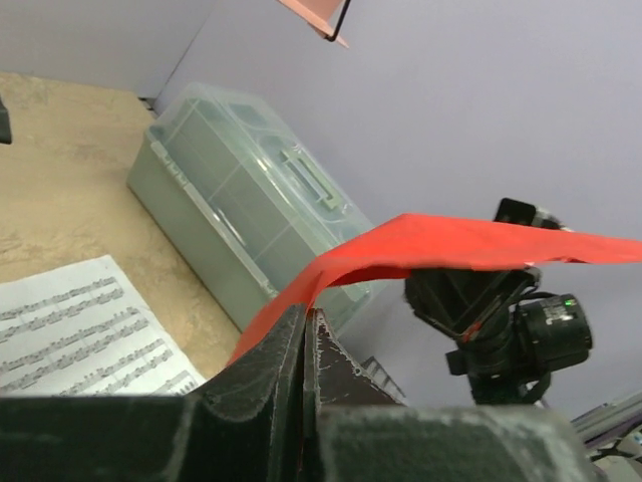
The estimated depth of point (595,426) from the camera is 0.675 m.
The estimated depth of point (282,276) from the camera is 0.605 m.
The estimated depth of point (381,297) from the camera is 0.822 m.
The estimated depth of point (458,212) from the camera is 0.732 m.
The estimated depth of point (293,47) from the camera is 0.812 m.
